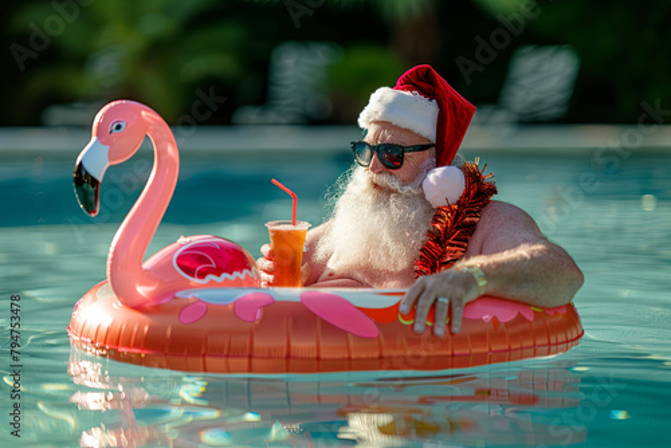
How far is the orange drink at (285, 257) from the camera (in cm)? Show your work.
Opposite edges: (288, 220), (288, 286)
True span: about 26.9 cm
Span in pixels = 286 - 220 = 66 px
Focal length: about 960 px
Distance = focal length * true span / span in pixels = 960 * 26.9 / 66 = 391.3 cm
